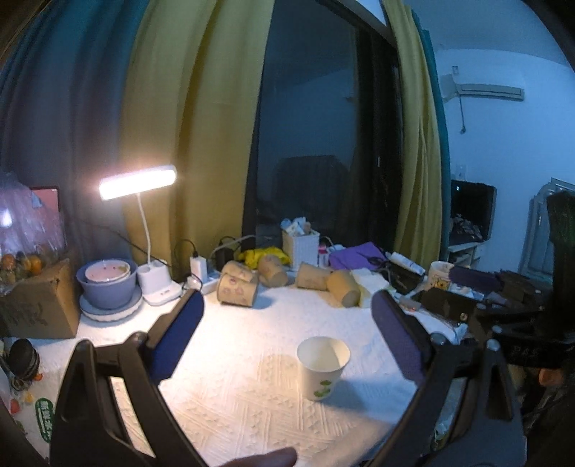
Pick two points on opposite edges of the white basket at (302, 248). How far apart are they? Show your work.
Real size ~ 11.4 cm
Edge pixels: (283, 250), (318, 250)
Apparent size = 318 - 283 = 35 px
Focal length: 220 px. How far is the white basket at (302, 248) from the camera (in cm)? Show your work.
Depth = focal length * real size / apparent size = 220 * 11.4 / 35 = 71.7 cm
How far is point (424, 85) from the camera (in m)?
0.940
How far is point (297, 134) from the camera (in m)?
0.880
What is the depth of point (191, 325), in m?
0.096
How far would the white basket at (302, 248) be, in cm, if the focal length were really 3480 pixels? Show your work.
Depth = focal length * real size / apparent size = 3480 * 11.4 / 35 = 1133.5 cm
